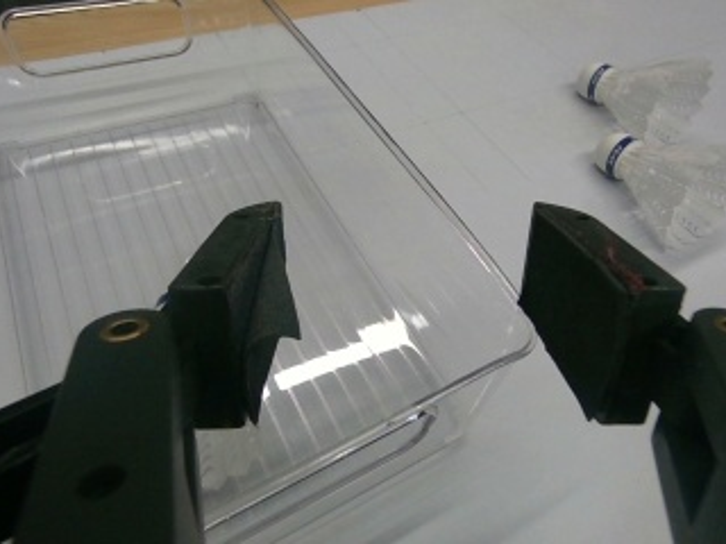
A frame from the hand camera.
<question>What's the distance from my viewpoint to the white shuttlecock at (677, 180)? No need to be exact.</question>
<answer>Close to 25 cm.</answer>
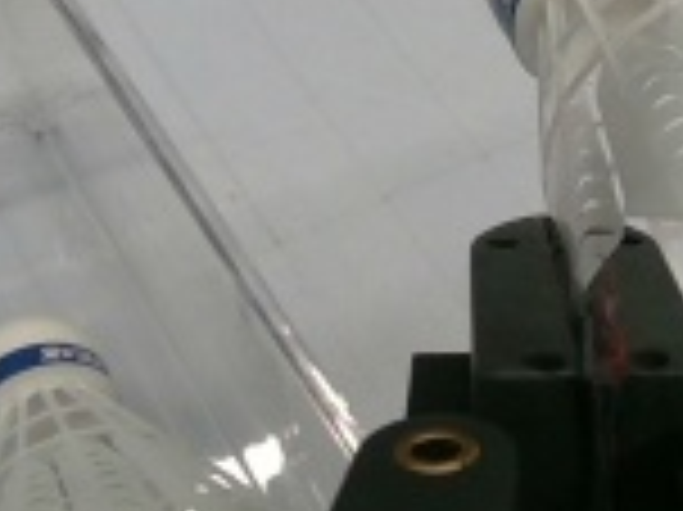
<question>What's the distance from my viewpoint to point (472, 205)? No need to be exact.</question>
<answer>Close to 25 cm.</answer>
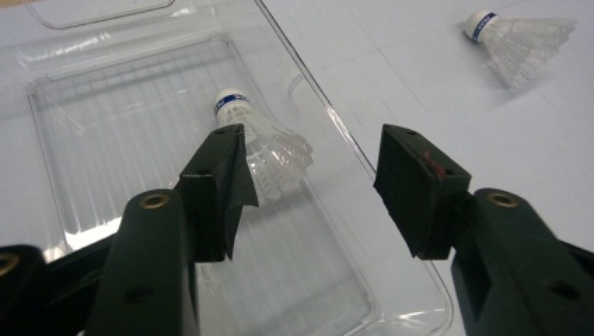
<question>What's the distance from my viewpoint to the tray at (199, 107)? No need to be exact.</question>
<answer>Close to 23 cm.</answer>
